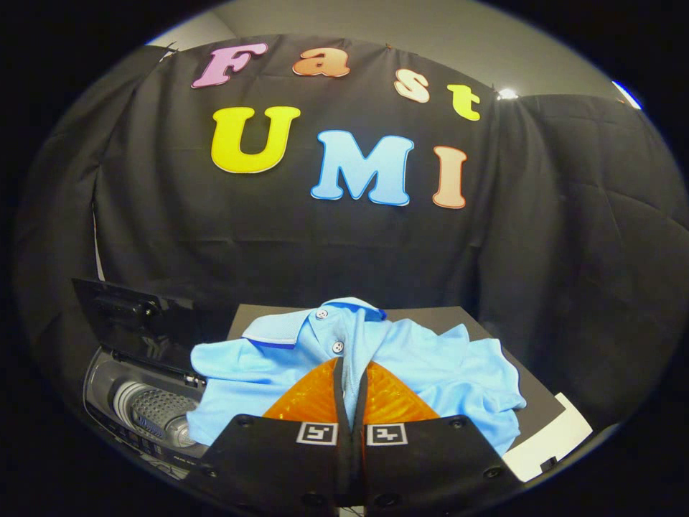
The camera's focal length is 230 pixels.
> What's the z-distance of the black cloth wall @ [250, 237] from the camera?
78.4 cm
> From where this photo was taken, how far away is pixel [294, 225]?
80.6 cm
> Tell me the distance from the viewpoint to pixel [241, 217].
75.6 cm
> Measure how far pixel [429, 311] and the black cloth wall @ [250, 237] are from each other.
65.8 cm
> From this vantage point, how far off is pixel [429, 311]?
37.4 cm
